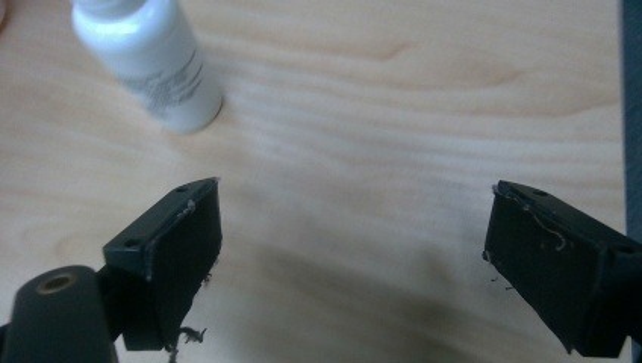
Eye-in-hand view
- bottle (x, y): x=152, y=61
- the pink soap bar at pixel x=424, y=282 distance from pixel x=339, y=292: can't see any pink soap bar
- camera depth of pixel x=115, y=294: 6 centimeters
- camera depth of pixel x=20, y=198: 13 centimeters
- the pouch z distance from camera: not in this picture
